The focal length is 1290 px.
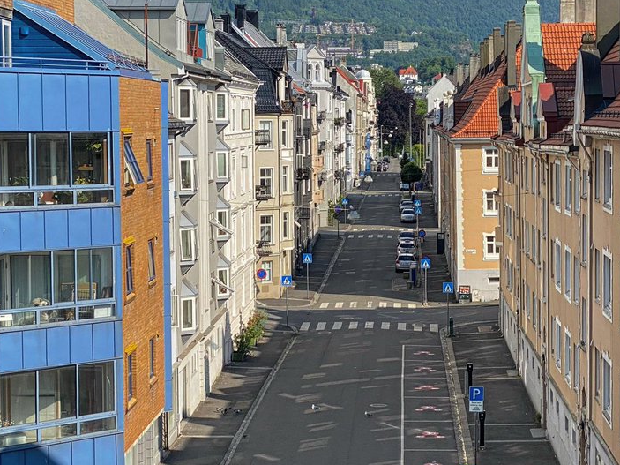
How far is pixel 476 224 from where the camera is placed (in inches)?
2817

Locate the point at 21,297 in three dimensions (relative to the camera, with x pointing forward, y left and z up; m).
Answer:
(24.14, 5.31, -1.20)

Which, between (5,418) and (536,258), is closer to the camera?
(5,418)

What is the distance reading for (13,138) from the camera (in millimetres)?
23818

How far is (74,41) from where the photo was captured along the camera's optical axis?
1015 inches

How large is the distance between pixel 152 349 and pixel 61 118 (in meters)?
7.64

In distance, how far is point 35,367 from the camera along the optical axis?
951 inches

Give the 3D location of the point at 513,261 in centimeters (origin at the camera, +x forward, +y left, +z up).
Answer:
(5480, -868, -124)

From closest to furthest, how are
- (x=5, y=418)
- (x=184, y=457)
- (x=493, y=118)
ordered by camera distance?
(x=5, y=418)
(x=184, y=457)
(x=493, y=118)

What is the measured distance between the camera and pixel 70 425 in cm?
2441

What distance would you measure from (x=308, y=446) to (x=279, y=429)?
263cm

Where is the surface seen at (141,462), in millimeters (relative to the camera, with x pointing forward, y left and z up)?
(36505, 4718, -6457)

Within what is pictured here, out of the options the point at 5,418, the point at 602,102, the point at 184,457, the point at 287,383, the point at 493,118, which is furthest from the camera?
the point at 493,118

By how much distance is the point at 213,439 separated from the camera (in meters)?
42.5

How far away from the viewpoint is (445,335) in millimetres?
61754

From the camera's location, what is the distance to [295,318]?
68.8 meters

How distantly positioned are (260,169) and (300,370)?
22194 mm

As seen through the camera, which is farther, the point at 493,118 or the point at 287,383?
the point at 493,118

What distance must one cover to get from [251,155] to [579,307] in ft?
107

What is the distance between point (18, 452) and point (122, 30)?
1869 centimetres

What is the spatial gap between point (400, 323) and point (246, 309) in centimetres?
860

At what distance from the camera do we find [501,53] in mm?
74275
